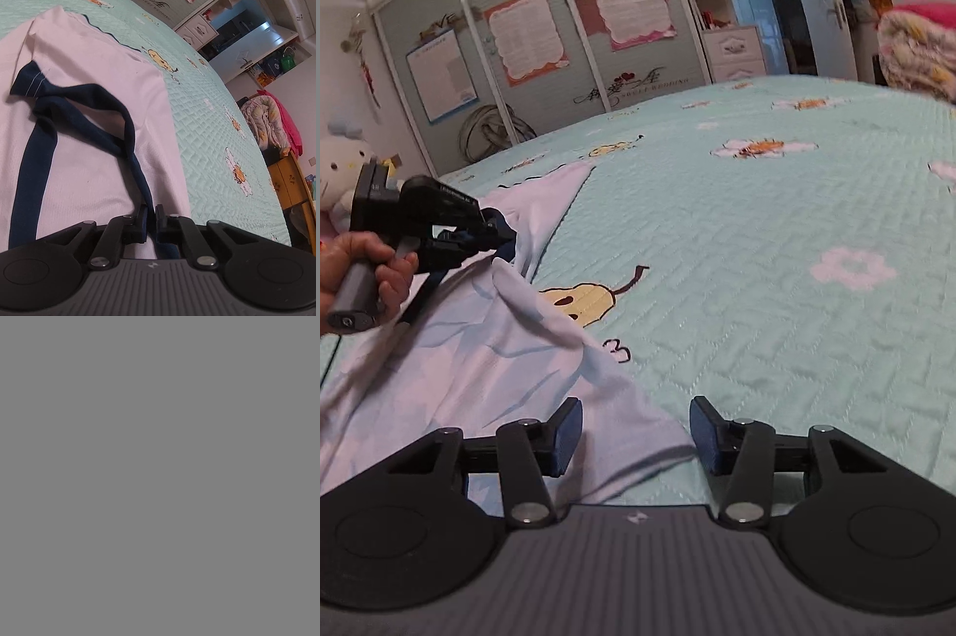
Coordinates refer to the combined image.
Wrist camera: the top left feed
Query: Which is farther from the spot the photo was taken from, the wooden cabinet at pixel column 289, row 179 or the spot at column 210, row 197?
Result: the wooden cabinet at pixel column 289, row 179
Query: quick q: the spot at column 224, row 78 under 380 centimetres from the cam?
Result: yes
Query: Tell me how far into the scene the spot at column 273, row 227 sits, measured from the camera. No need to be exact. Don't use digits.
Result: fifty centimetres
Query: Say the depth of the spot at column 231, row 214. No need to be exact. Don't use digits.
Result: twenty-nine centimetres
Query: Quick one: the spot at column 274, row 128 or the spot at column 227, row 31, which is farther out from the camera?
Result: the spot at column 227, row 31
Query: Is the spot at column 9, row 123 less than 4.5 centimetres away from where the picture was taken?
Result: no
